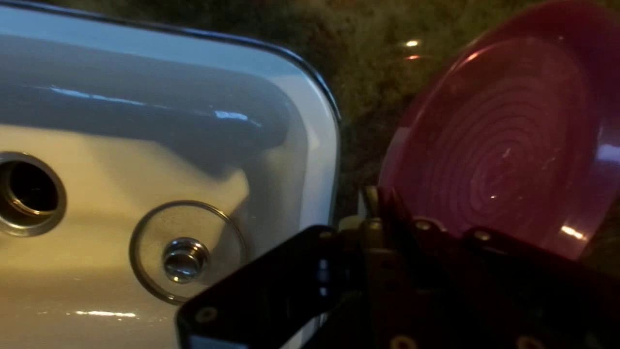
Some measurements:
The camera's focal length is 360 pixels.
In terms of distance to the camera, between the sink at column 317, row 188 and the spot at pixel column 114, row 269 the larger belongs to the spot at pixel column 114, row 269.
